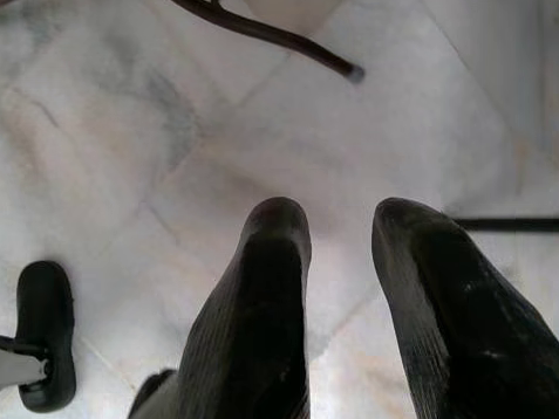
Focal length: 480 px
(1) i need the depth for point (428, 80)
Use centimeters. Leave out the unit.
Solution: 70.4
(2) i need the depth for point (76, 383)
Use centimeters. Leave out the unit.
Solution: 66.1
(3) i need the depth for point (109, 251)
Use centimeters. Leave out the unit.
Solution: 68.1
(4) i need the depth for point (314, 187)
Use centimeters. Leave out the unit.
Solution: 68.9
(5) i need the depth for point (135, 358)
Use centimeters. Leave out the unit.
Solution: 66.8
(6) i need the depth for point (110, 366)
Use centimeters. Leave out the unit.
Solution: 66.7
